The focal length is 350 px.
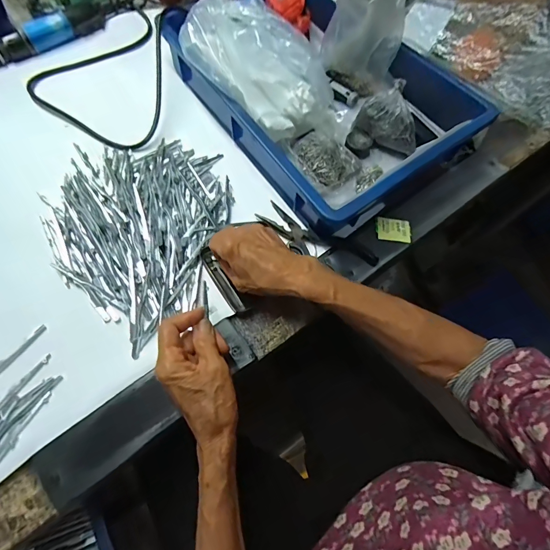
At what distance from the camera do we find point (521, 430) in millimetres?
276

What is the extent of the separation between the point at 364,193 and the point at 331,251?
0.085 m

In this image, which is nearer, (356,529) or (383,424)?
(356,529)

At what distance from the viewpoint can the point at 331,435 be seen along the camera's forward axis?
0.562m

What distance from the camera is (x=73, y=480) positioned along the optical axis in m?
0.305

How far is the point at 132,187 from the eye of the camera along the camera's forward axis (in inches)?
17.10

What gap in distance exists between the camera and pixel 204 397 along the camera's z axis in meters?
0.279

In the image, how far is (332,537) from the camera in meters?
0.312

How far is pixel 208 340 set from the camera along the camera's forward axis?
1.012 ft

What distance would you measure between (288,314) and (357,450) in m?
0.291

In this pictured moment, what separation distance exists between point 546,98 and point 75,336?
74.5 cm

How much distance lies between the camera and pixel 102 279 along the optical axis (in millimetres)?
387

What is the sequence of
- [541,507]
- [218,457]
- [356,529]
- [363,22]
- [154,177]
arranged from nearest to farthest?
[541,507] < [218,457] < [356,529] < [154,177] < [363,22]

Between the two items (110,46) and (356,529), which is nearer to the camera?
(356,529)

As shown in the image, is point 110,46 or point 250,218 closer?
point 250,218

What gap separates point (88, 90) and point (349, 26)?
1.394ft

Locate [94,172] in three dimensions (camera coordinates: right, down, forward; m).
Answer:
(-0.245, -0.139, 0.458)

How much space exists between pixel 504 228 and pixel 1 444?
1403 mm

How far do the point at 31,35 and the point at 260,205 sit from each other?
1.570 ft

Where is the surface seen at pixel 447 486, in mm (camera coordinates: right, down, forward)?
(146, 179, 300)

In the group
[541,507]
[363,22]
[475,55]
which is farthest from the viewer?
[475,55]

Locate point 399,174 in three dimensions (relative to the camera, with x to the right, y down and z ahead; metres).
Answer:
(0.143, -0.116, 0.401)

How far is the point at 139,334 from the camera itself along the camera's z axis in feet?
1.209
